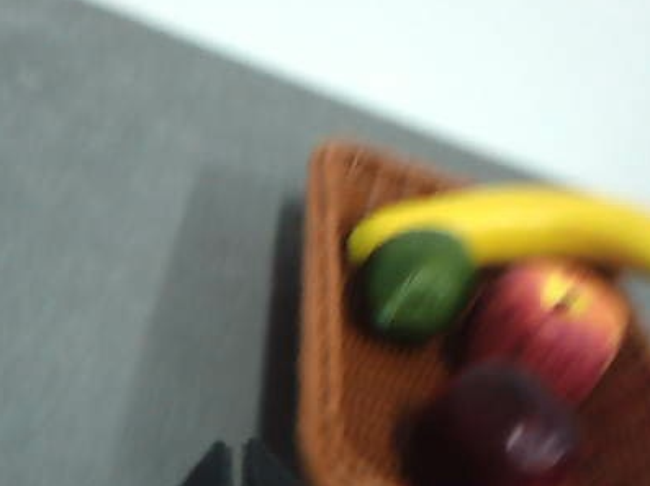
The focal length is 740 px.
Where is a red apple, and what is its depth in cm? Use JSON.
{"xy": [550, 316], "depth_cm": 35.0}
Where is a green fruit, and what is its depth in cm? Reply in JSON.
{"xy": [416, 279], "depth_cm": 37.2}
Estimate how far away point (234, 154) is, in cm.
54.7
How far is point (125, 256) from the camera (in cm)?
39.7
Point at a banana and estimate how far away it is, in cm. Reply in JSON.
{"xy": [505, 225], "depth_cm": 43.1}
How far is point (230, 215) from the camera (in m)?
0.472
